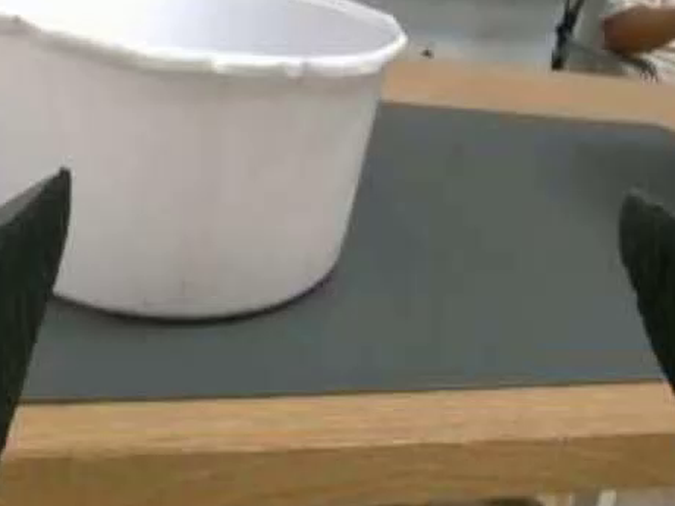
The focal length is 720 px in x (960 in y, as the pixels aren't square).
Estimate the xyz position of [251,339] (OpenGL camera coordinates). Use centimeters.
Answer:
(-3.9, -2.9, -32.1)

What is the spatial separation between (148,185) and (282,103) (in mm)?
60

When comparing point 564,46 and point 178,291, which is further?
point 564,46

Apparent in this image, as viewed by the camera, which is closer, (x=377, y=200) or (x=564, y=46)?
(x=377, y=200)

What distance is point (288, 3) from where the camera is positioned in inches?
17.42

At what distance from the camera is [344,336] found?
33.7cm

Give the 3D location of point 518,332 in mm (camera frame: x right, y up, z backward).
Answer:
(91, -30, -368)

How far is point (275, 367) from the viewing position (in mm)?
309

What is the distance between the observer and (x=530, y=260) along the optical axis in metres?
0.440

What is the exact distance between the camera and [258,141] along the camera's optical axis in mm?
291

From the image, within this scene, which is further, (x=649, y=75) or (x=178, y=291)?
(x=649, y=75)

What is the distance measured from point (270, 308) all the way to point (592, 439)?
0.150m

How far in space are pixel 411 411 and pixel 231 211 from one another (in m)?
0.099

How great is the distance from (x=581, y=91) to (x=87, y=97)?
0.759 metres

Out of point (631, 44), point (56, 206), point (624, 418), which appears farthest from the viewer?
point (631, 44)

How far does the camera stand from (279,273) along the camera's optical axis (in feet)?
1.093

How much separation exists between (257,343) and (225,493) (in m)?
0.058

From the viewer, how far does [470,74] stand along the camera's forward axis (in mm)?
879

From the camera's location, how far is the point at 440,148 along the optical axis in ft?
1.956

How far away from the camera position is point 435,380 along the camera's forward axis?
32.3 cm

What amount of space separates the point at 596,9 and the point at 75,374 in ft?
7.455

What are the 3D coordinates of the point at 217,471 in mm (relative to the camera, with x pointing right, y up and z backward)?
(-46, -63, -273)

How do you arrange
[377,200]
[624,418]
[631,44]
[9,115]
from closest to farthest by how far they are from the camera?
[9,115] → [624,418] → [377,200] → [631,44]
